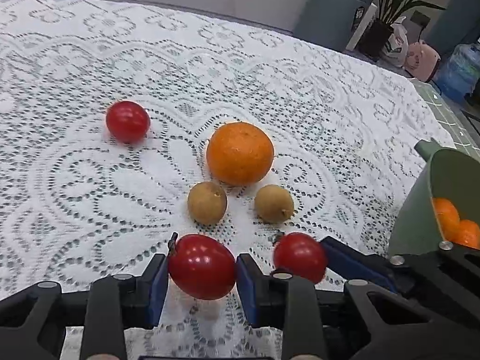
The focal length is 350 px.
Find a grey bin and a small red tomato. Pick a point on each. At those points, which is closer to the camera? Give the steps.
Grey bin: at (339, 1), depth ~ 122.0 cm
Small red tomato: at (128, 122), depth ~ 23.8 cm
Compare the depths: 23.8 < 122.0
Closer: small red tomato
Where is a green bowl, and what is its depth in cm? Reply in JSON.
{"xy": [450, 174], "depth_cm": 25.4}
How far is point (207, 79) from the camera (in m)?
0.337
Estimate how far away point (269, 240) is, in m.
0.233
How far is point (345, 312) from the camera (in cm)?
9.1
